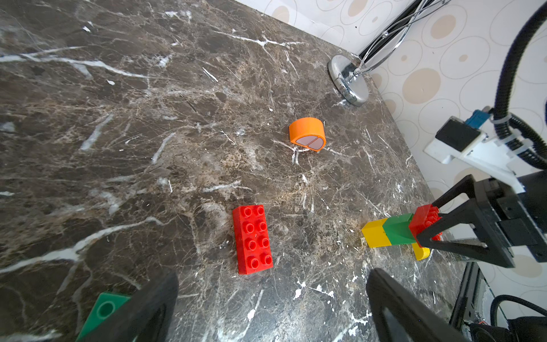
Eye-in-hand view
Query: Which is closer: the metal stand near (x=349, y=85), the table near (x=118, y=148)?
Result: the table
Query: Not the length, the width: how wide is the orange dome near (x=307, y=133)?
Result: 5.8 cm
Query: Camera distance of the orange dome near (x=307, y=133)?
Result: 30.3 cm
